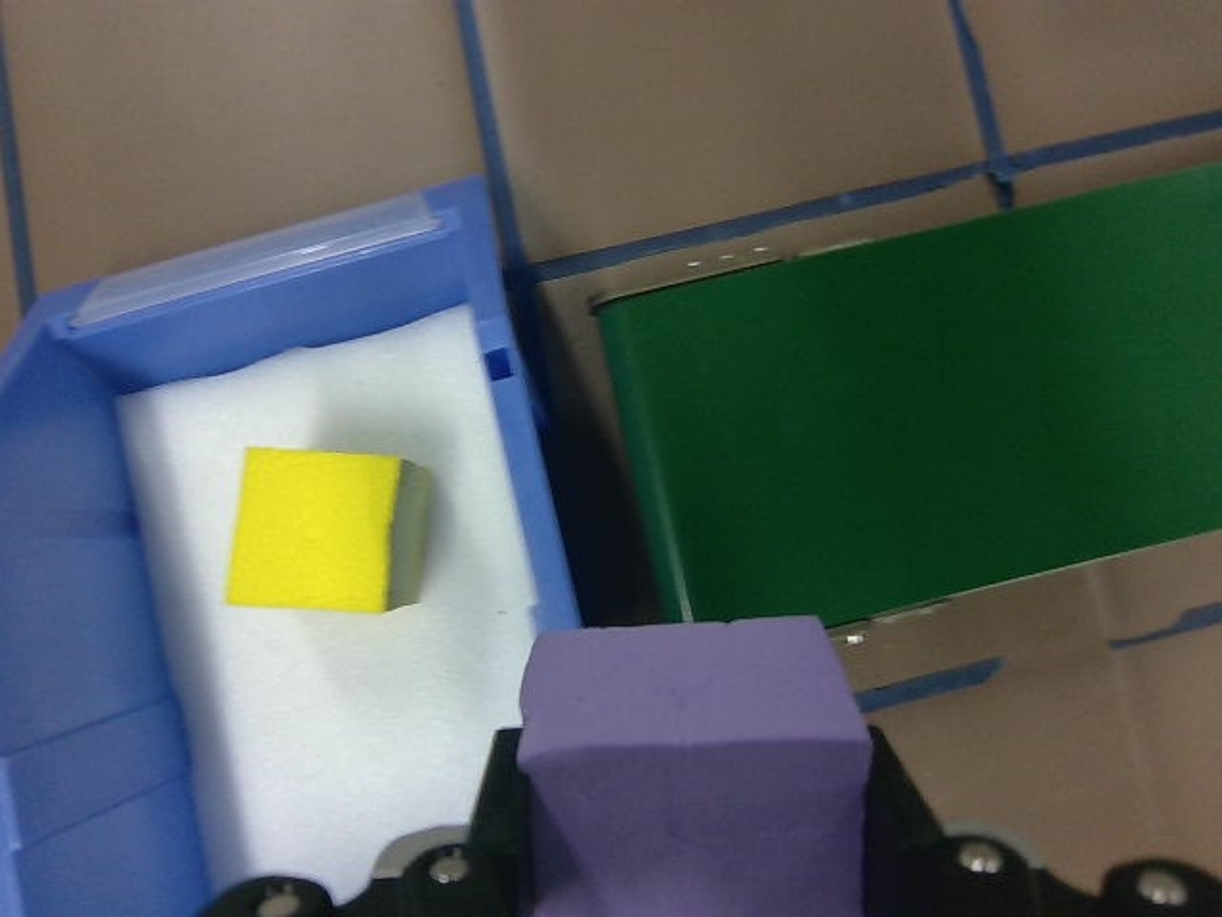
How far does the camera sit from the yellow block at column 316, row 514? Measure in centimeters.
33.1 cm.

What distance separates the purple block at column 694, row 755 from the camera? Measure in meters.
0.130 m.

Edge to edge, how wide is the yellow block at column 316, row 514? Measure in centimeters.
5.7 cm.

